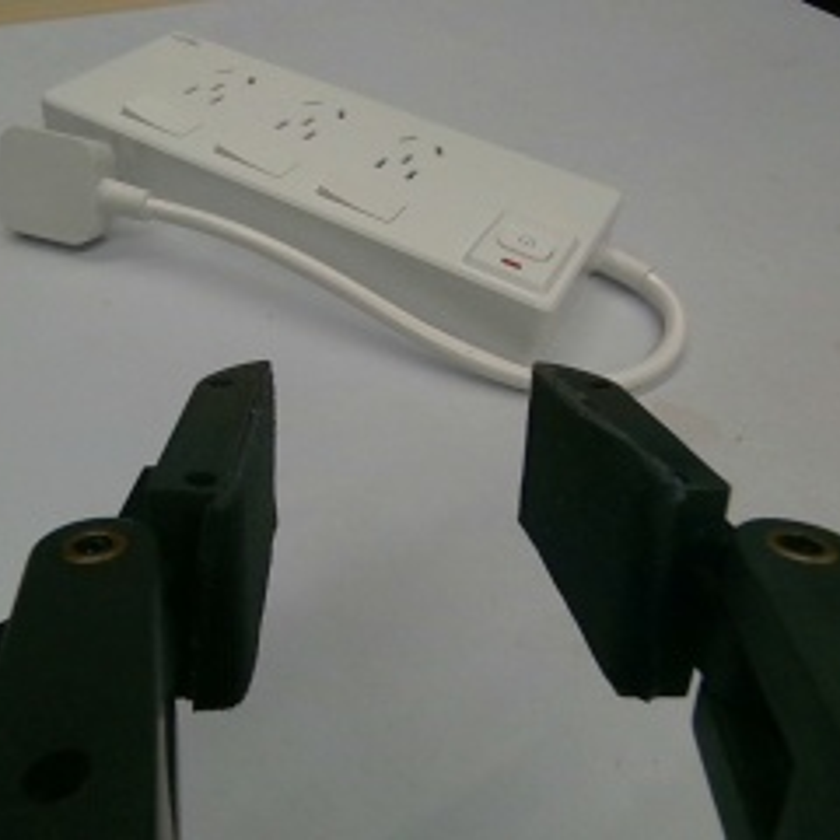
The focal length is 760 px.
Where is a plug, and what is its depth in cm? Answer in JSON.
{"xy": [54, 166], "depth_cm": 25.4}
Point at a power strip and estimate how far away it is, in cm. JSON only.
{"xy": [460, 225], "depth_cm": 25.8}
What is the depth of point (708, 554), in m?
0.079
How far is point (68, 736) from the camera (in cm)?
5.3
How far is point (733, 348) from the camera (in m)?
0.269
